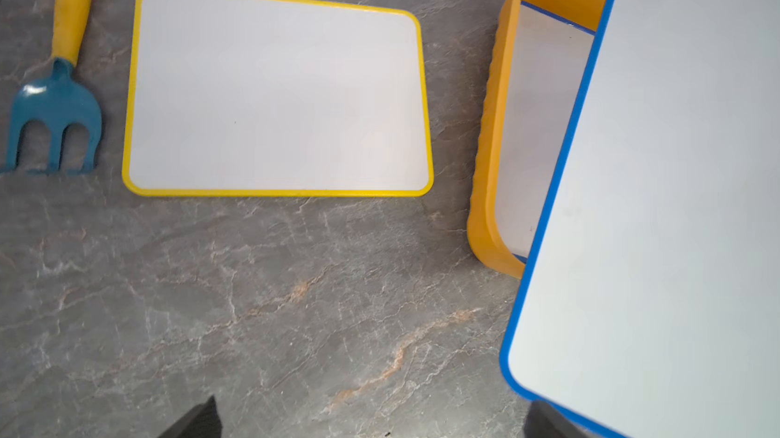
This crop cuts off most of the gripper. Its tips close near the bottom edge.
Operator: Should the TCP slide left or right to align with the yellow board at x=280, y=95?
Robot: Left for the yellow board at x=280, y=95.
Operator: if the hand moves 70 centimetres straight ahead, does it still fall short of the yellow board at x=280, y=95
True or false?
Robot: False.
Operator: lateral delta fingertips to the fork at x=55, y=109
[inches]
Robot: Something like 10.9 inches to the left.
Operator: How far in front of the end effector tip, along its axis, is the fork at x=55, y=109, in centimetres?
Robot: 24.0 centimetres forward.
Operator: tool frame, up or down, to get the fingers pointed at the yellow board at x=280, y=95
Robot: Move the gripper up.
